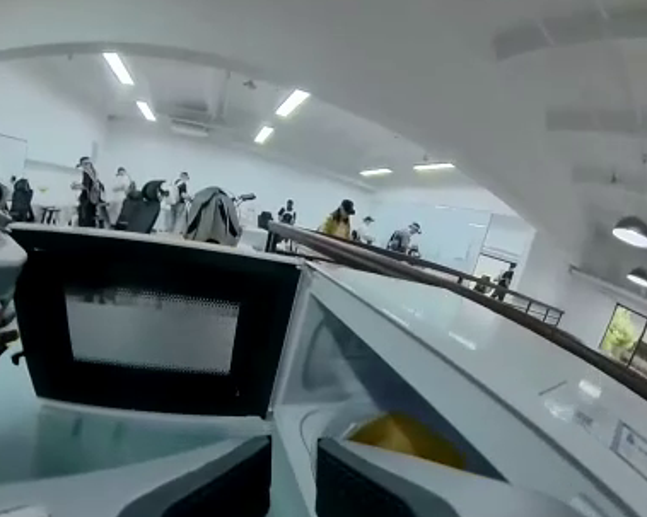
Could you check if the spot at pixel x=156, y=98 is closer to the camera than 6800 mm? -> yes
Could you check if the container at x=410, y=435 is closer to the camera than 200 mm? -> no
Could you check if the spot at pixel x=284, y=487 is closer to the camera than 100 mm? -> no
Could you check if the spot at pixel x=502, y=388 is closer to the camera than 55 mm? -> no
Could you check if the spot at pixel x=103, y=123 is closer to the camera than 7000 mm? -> yes
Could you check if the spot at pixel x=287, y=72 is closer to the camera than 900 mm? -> no
